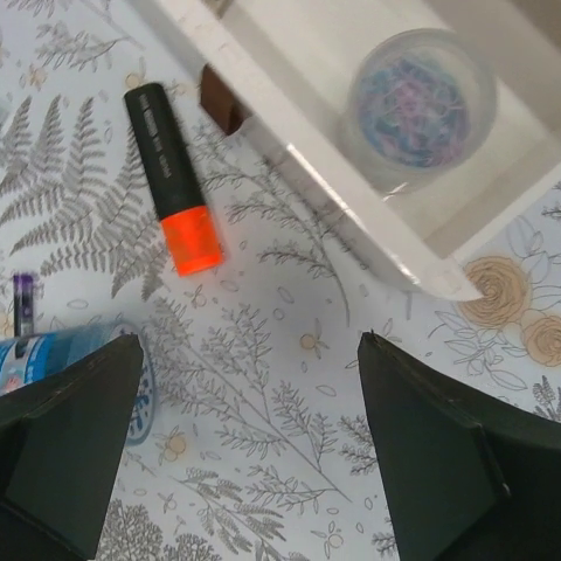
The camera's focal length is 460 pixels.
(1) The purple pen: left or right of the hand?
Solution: Left
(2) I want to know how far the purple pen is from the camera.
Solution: 26.4 cm
